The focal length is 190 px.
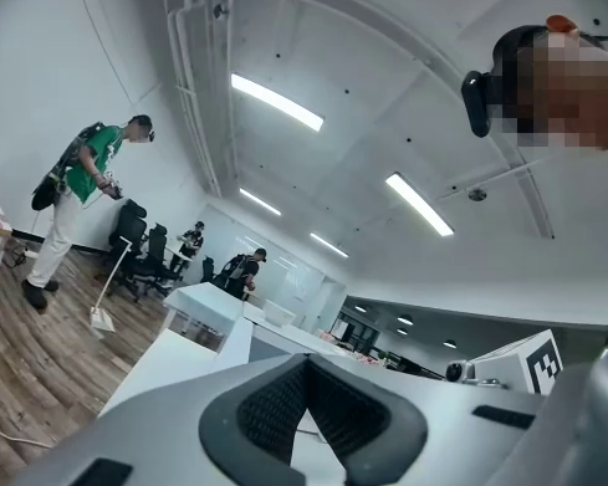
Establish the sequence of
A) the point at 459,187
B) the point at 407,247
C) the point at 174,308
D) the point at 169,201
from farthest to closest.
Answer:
the point at 407,247 > the point at 169,201 > the point at 459,187 > the point at 174,308

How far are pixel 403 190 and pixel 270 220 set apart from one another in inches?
163.65

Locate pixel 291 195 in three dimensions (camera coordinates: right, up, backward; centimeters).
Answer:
(-36.2, 138.8, -543.8)

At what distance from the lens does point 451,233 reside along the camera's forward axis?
2156 mm

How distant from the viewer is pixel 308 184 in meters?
4.675

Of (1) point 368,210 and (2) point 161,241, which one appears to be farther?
(1) point 368,210

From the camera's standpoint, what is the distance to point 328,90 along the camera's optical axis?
2.268m

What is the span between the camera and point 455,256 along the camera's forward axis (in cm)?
314.0

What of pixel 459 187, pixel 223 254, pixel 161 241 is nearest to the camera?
pixel 459 187

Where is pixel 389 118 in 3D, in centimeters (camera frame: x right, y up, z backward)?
(114.7, 171.4, -220.8)

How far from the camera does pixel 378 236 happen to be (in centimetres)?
505.1

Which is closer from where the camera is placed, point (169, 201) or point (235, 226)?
point (169, 201)

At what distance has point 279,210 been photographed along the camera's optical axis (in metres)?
4.937

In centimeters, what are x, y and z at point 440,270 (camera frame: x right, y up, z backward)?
(282.2, -51.3, -332.8)

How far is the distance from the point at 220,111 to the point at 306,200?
3.135 metres

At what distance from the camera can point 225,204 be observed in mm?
5461

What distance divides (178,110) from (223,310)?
351.0 cm

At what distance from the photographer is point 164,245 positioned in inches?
114.82

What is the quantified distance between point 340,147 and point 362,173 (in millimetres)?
655

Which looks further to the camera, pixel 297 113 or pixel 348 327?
pixel 348 327

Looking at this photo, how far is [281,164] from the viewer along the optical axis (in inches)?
176.09

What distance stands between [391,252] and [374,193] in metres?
2.021

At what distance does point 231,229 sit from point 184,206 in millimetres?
1456
